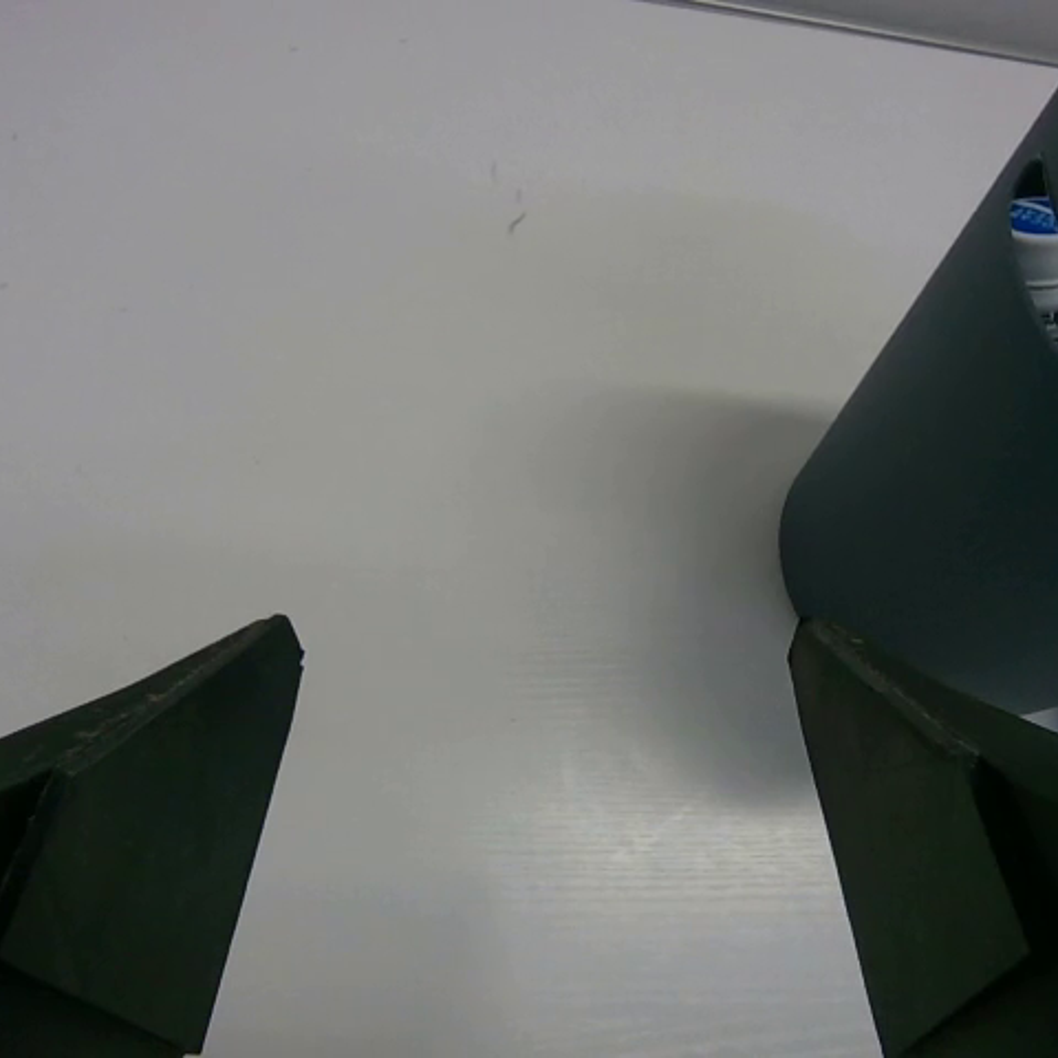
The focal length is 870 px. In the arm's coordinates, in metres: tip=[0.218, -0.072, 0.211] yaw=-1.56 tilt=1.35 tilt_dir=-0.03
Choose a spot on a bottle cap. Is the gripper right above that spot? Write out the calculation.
Bottle cap: at (1054, 285)
Where the gripper would land: (460, 821)
Gap right in the picture ≈ 0.135 m
Gap up in the picture ≈ 0.107 m
Picture right, in the arm's axes = (cos(yaw), sin(yaw)) = (cos(-1.56), sin(-1.56)) = (0.011, -1.000)
Picture up, in the arm's axes = (-sin(yaw), cos(yaw)) = (1.000, 0.011)
Move = gap right · picture right + gap up · picture up = 0.135 · (0.011, -1.000) + 0.107 · (1.000, 0.011) = (0.108, -0.134) m
New position = tip + move = (0.218, -0.072) + (0.108, -0.134) = (0.326, -0.206) m
Distance to move = √(0.108² + (-0.134)²) = 0.172 m
Lined up (within 0.02 m)? 0.172 ≥ 0.02, so no
